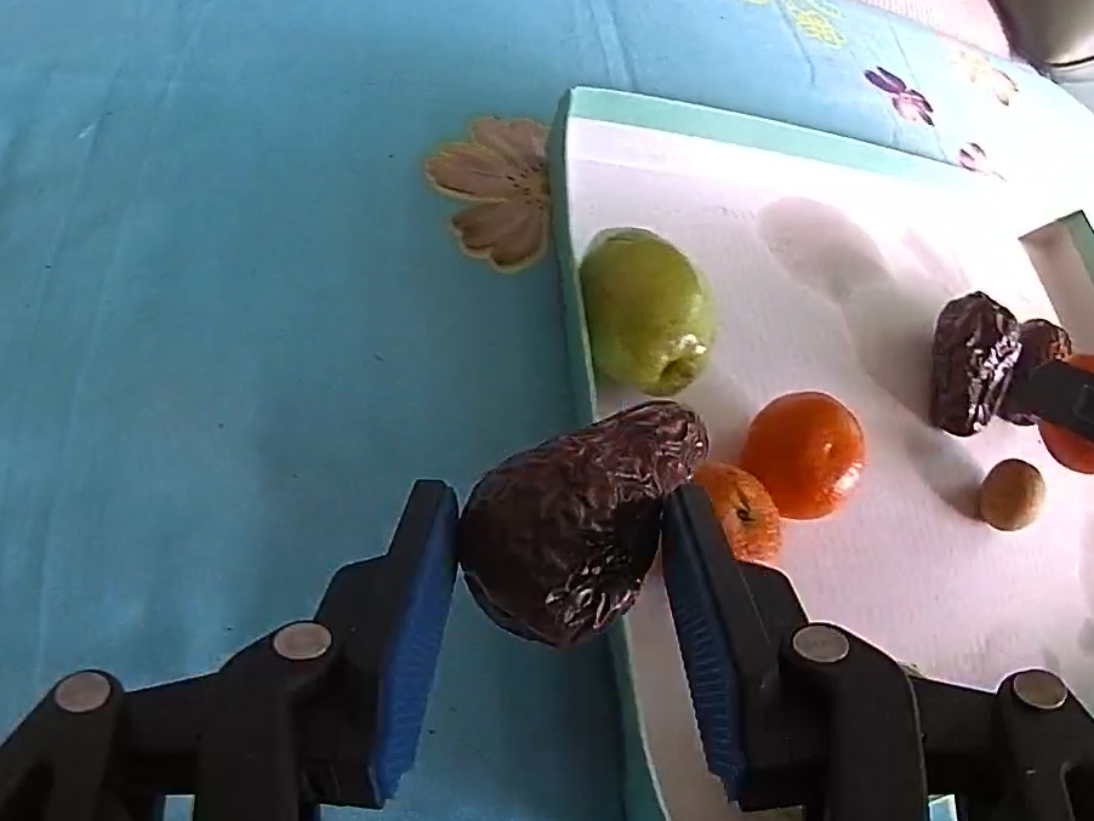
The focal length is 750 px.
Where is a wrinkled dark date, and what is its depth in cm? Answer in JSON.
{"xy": [576, 525], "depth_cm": 11.5}
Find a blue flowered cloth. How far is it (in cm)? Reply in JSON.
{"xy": [79, 180], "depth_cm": 20.1}
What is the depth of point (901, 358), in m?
0.256
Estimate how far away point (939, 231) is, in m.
0.310
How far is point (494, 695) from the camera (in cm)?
15.8
